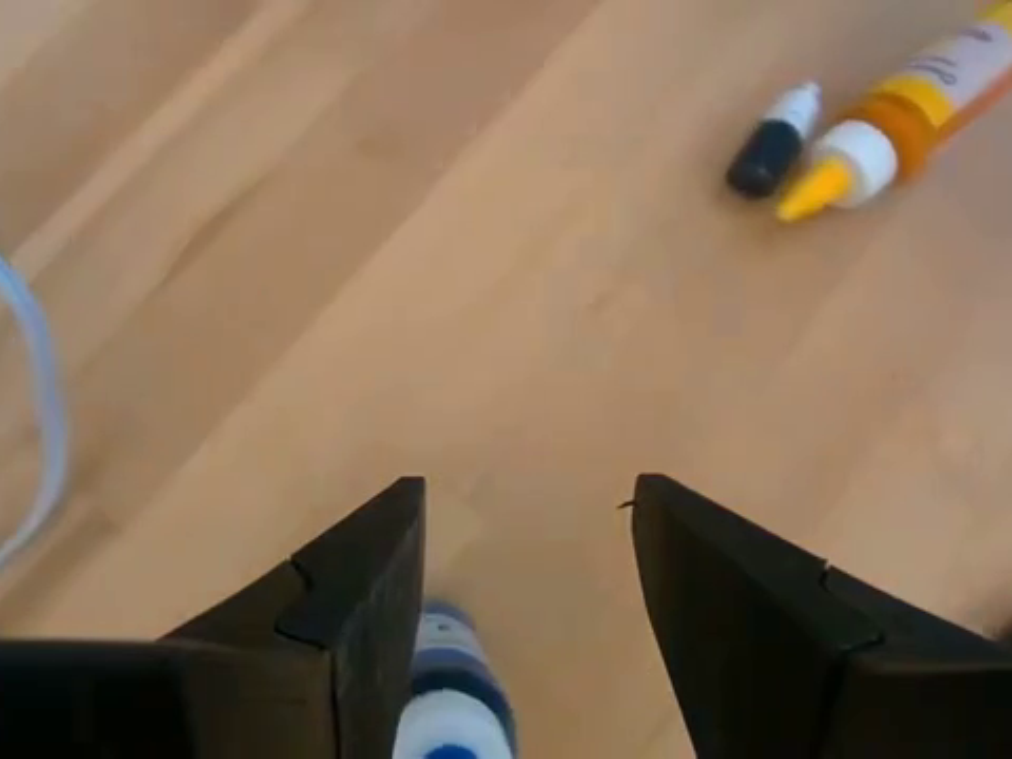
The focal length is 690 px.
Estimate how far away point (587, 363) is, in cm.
25.3
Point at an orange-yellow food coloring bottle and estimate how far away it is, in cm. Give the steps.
Position in the image: (876, 148)
Opposite edges: (889, 78), (943, 140)
Apparent size = √((943 − 889)² + (140 − 78)²) = 82 px
Real size ≈ 3.1 cm
Depth = focal length × real size / apparent size = 690 × 3.1 / 82 = 26.1 cm
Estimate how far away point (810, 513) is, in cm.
25.5
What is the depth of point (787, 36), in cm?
27.9
